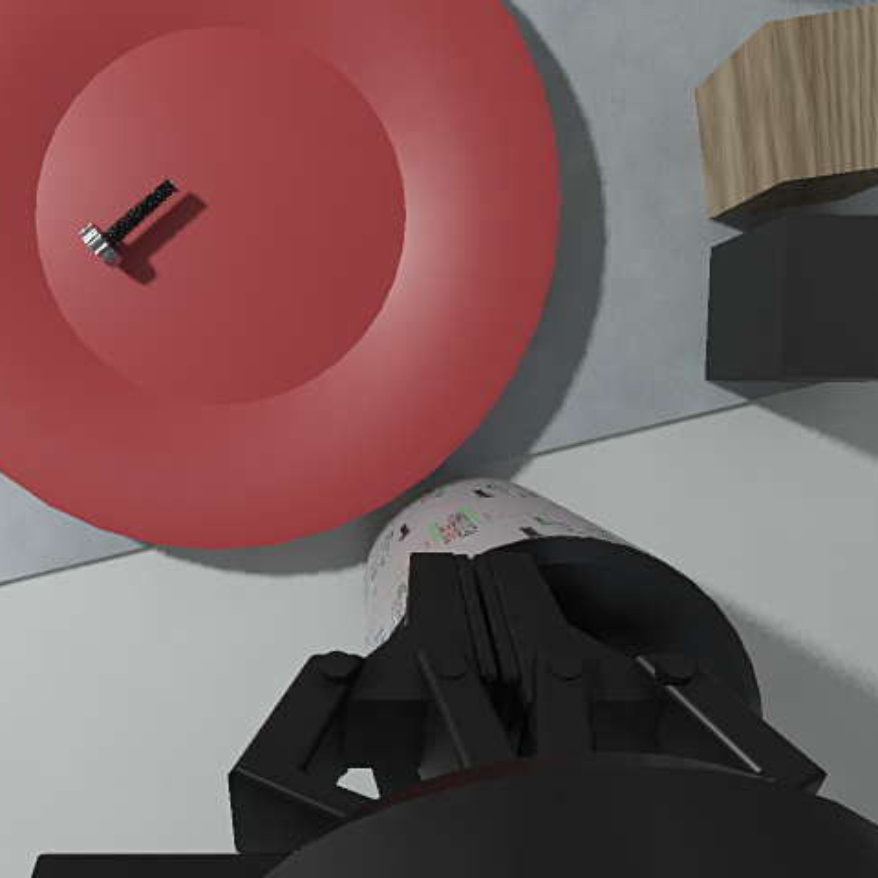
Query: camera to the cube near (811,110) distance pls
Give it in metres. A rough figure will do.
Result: 0.19 m
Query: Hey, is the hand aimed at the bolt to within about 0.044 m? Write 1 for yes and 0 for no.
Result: 0
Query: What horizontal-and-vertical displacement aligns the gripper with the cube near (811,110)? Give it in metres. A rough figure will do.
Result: 0.10 m to the right, 0.06 m up
